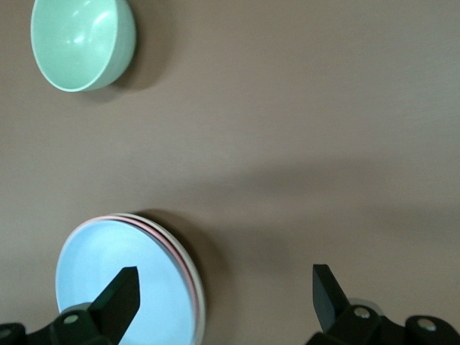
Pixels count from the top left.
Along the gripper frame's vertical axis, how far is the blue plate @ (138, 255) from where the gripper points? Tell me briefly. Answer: It's 0.07 metres down in the gripper's frame.
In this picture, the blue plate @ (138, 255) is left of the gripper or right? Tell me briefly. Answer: For the blue plate @ (138, 255), it's left.
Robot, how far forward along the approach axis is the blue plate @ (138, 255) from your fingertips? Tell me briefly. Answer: About 0.17 metres, forward only.
